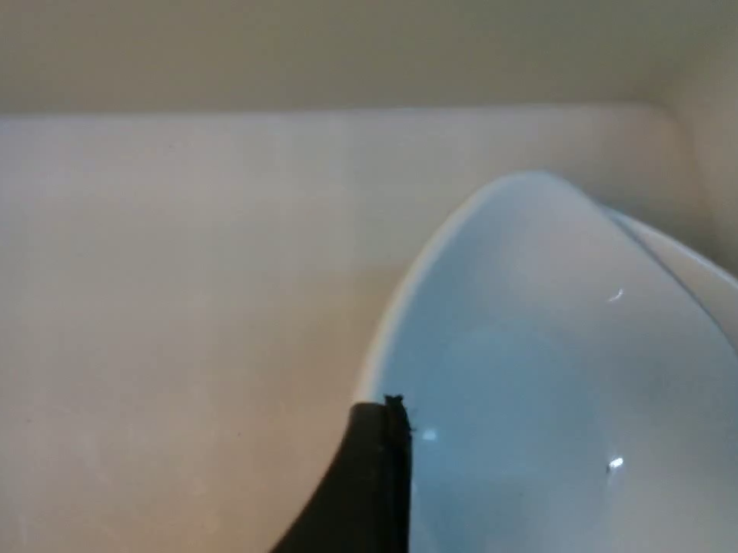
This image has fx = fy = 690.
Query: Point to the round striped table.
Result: I'd need a view that shows the round striped table, and this one doesn't.
